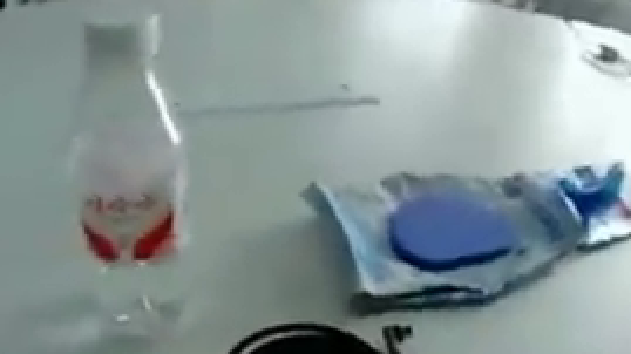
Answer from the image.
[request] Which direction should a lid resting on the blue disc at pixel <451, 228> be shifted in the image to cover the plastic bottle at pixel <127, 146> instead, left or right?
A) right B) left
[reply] B) left
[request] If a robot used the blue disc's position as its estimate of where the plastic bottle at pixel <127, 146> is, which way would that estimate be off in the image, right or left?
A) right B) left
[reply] A) right
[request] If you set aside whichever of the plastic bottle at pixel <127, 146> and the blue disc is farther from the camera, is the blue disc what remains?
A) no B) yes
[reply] A) no
